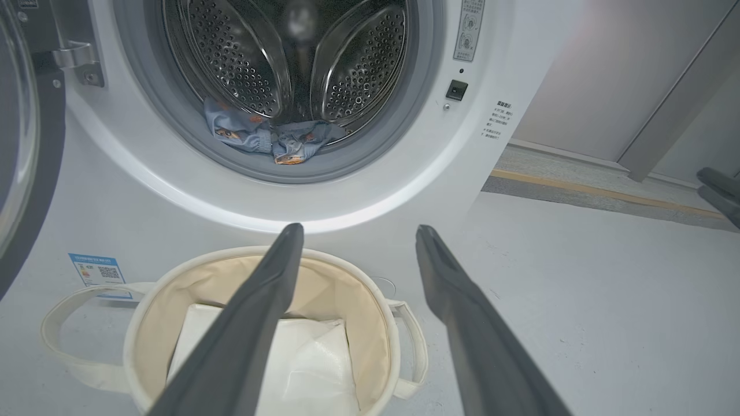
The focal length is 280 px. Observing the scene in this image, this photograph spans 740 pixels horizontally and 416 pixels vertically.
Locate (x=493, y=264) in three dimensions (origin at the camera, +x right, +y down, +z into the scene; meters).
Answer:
(0.386, 0.195, 0.870)

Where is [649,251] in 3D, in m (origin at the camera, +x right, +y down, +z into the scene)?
(1.208, 0.217, 1.160)

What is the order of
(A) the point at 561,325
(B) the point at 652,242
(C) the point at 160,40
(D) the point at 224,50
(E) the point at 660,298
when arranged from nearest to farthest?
(C) the point at 160,40
(D) the point at 224,50
(A) the point at 561,325
(E) the point at 660,298
(B) the point at 652,242

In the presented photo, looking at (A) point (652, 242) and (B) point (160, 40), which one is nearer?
(B) point (160, 40)

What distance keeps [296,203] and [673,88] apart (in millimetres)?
2087

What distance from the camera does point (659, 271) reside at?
3.451ft

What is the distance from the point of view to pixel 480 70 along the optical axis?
1.091ft

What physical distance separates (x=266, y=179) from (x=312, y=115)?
1.184 ft

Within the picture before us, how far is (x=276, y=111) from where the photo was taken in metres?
0.67

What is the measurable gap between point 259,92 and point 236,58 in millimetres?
84

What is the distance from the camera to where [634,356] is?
2.298 feet

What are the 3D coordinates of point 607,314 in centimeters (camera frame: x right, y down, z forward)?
(70.6, 33.5, 80.4)

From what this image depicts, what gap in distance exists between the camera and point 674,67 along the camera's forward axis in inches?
52.60

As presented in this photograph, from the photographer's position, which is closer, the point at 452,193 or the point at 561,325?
the point at 452,193

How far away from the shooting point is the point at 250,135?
39.6cm

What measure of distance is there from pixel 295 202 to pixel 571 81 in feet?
4.96

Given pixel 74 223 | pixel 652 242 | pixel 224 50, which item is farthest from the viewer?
pixel 652 242

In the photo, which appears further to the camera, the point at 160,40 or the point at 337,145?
the point at 337,145

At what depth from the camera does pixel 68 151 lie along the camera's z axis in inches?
12.18

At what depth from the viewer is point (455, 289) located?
7.3 centimetres

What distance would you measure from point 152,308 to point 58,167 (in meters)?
0.18

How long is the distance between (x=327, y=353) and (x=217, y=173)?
0.32 metres

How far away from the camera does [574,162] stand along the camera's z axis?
1.54 meters
